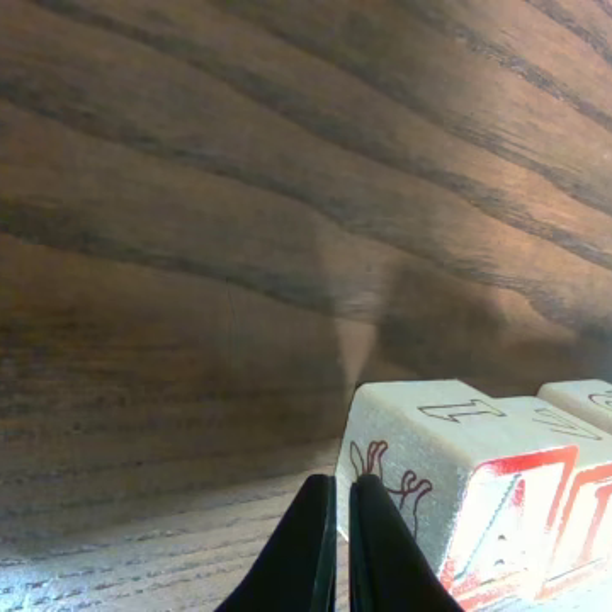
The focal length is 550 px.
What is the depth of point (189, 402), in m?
0.086
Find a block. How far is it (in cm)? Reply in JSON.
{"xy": [473, 468], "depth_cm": 8.3}
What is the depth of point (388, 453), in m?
0.096
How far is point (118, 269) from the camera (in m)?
0.074
